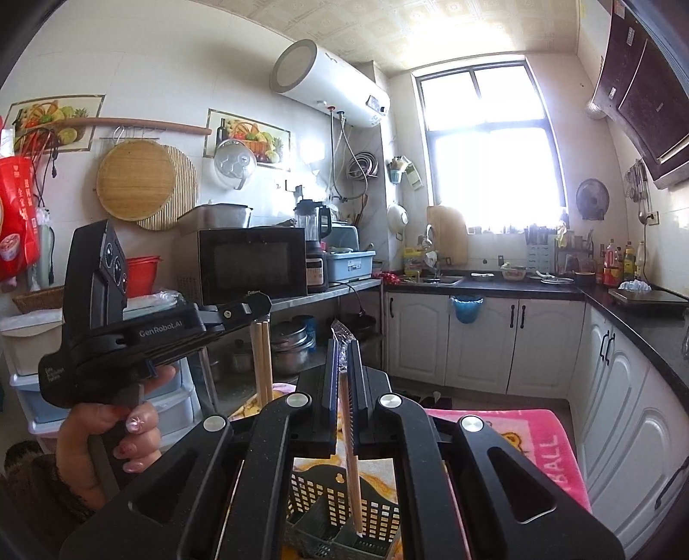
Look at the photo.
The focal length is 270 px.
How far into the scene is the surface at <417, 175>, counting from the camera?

1956 millimeters

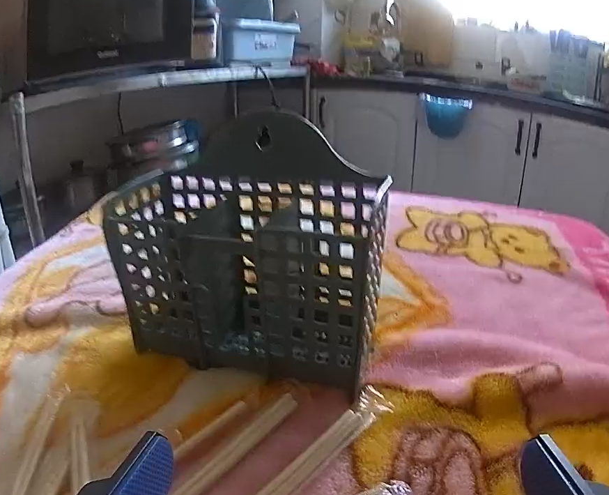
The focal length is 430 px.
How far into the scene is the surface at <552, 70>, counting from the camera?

1575 millimeters

